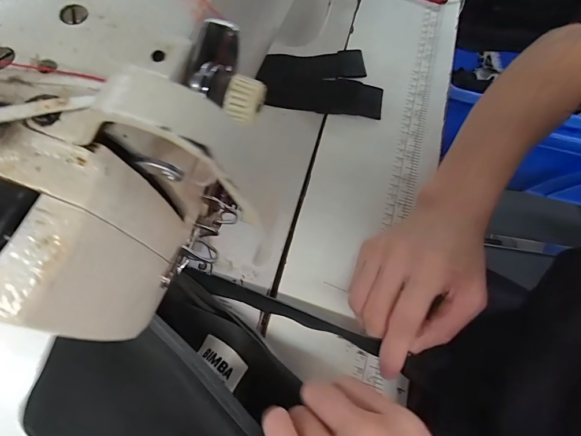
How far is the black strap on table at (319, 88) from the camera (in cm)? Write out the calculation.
Edge pixels: (256, 77), (382, 89)
True size: about 13.0 cm
Size in pixels = sqrt((382 - 256)^2 + (89 - 77)^2) = 127 px
Focal length: about 340 px
Depth = focal length * true size / size in pixels = 340 * 13.0 / 127 = 34.8 cm
